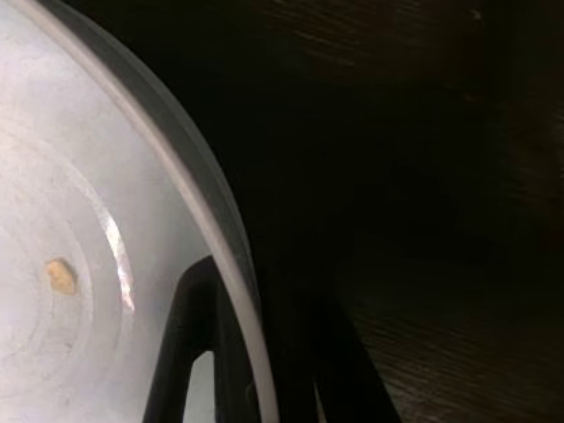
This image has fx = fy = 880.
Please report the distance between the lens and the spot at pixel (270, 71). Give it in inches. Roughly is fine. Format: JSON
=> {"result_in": 6}
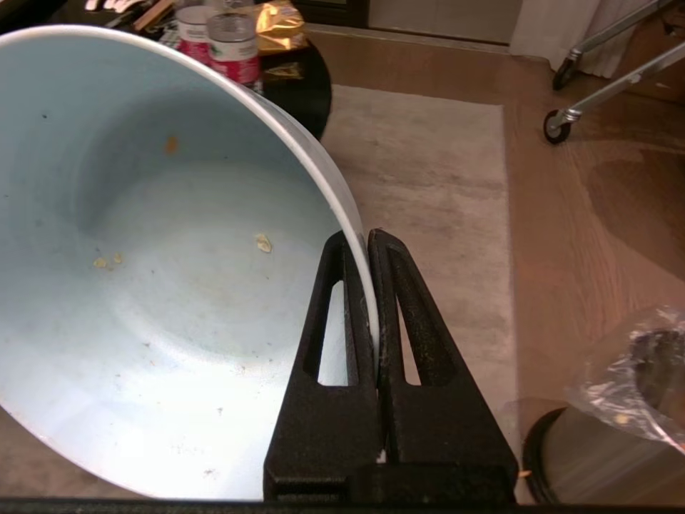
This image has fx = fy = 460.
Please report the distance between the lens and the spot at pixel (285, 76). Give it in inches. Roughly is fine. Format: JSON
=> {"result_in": 30}
